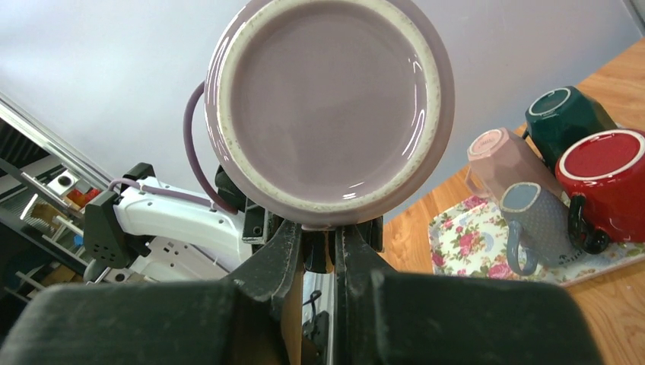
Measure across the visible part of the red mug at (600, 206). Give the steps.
Physical size ≈ 12.5 cm
Edge pixels: (600, 132), (600, 252)
Size in the image = 252 − 132 = 120 px
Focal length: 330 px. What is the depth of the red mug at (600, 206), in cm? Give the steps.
Depth = focal length × physical size / size in the image = 330 × 12.5 / 120 = 34.4 cm
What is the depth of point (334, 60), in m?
0.108
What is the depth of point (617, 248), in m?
0.333
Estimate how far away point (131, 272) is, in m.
0.470
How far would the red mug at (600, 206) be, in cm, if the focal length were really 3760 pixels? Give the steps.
Depth = focal length × physical size / size in the image = 3760 × 12.5 / 120 = 391.7 cm
